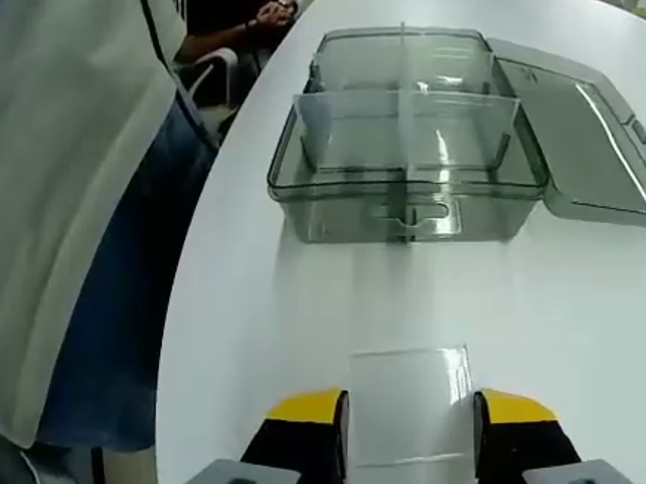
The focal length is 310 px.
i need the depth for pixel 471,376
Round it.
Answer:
11 centimetres
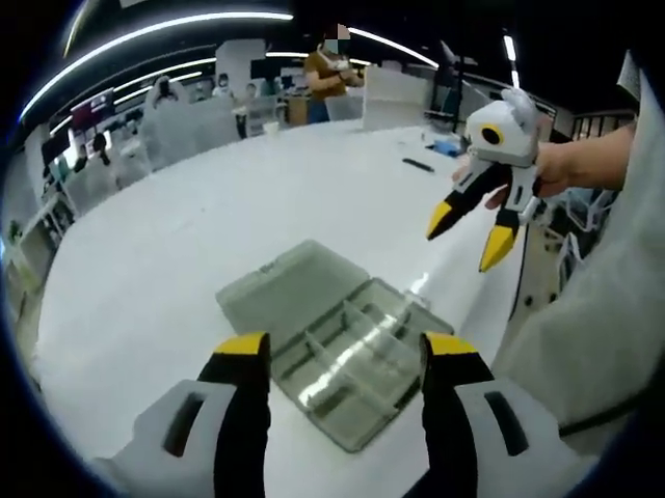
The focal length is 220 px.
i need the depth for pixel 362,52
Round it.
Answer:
358 centimetres
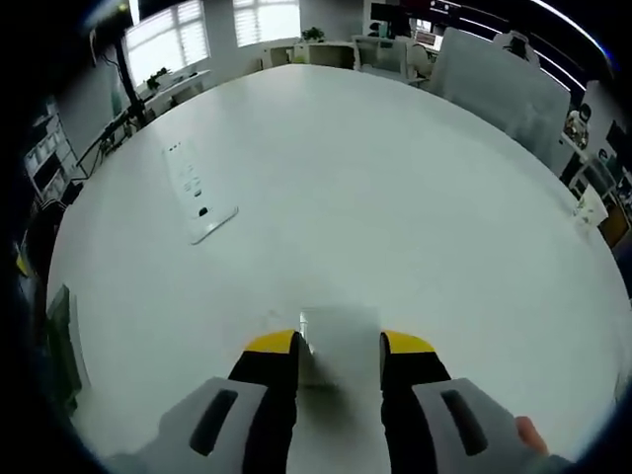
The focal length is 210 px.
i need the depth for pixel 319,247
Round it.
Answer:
16 centimetres
